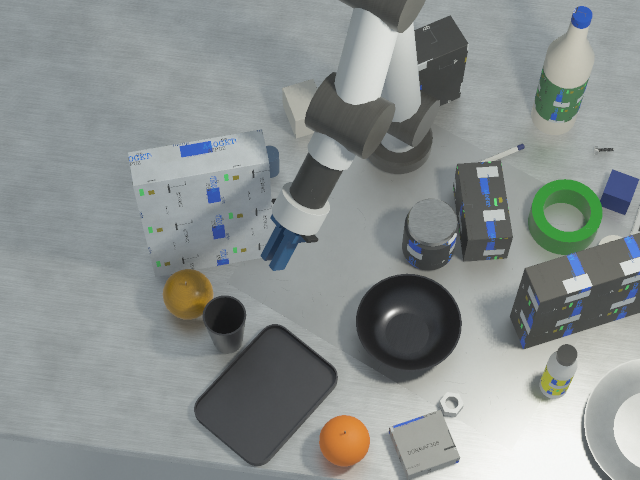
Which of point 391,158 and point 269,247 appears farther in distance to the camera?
point 391,158

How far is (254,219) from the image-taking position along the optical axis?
7.295 ft

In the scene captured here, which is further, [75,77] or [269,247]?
[75,77]

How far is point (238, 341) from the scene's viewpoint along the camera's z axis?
2.244 m

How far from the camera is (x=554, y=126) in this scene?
7.963ft

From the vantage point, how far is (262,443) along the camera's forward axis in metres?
2.216

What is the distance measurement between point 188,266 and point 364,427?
395 millimetres

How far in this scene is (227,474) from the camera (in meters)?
2.929

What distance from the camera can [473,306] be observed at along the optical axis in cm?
231.7

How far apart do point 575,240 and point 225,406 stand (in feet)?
2.009

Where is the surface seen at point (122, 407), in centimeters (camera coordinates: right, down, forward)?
(-30.4, 25.8, 224.3)

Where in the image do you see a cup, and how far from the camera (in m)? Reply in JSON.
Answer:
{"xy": [225, 323], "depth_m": 2.285}

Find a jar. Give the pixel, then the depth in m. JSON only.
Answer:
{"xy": [430, 234], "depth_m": 2.258}

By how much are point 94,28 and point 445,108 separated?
0.628 meters

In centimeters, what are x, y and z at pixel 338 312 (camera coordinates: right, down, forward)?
(2.9, 11.5, 231.2)

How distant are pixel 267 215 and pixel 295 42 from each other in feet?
1.438

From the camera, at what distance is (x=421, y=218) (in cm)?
227.0

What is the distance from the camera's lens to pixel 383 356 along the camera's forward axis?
226.2cm

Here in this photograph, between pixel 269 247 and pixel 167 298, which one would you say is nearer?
pixel 269 247
